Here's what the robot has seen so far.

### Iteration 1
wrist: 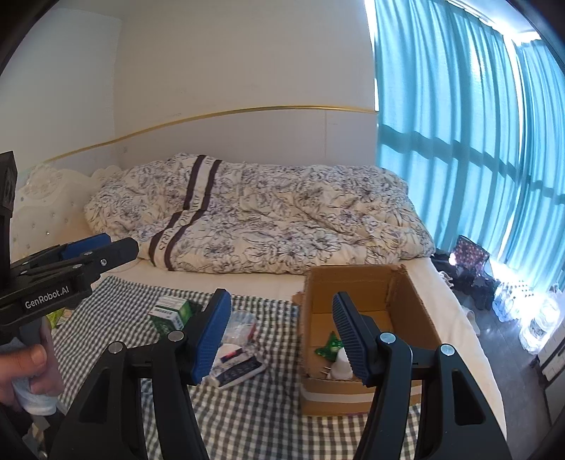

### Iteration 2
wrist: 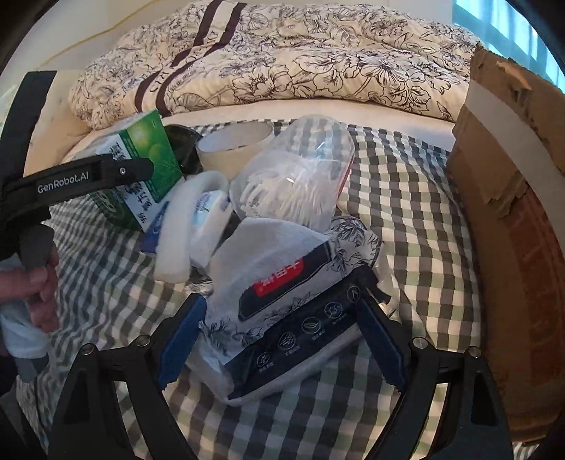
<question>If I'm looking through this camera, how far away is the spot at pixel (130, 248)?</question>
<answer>16.8 cm.</answer>
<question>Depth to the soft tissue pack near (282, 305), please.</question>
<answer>10.0 cm.</answer>
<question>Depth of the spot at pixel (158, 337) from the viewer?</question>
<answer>6.7 cm.</answer>
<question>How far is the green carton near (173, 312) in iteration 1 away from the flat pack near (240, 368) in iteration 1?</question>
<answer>19.4 cm.</answer>
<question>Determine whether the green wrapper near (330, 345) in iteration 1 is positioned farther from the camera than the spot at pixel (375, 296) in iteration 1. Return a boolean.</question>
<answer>False</answer>
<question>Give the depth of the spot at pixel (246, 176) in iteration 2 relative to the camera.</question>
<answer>12.1 cm.</answer>
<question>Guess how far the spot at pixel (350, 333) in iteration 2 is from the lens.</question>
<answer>10.7 cm.</answer>
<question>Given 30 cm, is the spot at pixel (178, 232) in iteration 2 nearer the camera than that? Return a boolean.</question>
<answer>True</answer>
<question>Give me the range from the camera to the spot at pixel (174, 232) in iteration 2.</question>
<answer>11.2 cm.</answer>
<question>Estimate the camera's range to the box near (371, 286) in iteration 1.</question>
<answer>47.1 cm.</answer>
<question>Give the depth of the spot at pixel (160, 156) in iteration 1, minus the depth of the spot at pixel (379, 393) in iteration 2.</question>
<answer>128.5 cm.</answer>
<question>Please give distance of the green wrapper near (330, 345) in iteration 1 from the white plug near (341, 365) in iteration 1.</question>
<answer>10.1 cm.</answer>
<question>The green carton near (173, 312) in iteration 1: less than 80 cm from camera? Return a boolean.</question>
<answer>True</answer>
